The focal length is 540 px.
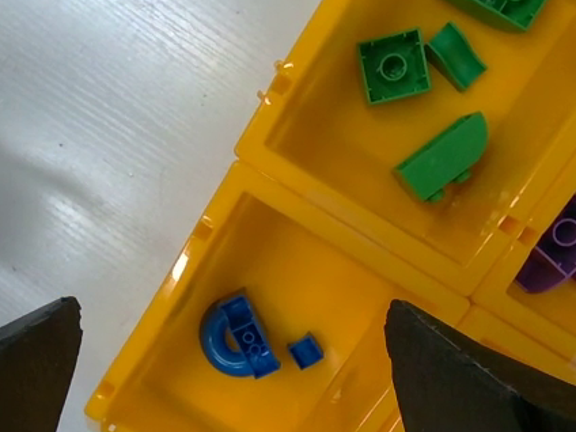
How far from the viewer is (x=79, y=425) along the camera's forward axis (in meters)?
0.323

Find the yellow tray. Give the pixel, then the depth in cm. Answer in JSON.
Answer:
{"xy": [260, 160], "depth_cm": 22.7}

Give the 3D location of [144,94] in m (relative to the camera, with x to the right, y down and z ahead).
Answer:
(-0.082, -0.069, 0.303)

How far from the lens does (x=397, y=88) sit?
287mm

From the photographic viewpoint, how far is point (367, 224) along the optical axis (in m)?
0.229

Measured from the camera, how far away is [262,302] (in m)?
0.309

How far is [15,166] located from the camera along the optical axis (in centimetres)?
30.8

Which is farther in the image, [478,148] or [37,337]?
[478,148]

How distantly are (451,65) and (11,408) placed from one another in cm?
25.8

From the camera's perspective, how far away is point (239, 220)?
0.995 feet

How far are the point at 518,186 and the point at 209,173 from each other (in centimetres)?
16.1

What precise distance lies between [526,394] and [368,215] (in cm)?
15.0

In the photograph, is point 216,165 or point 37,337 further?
point 216,165

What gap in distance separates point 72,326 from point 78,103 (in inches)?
7.92

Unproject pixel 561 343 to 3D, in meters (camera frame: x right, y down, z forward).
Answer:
(0.116, 0.054, 0.232)

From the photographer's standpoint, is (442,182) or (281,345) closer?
(442,182)

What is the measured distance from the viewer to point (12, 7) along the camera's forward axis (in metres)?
0.300

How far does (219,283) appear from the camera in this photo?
30.7cm
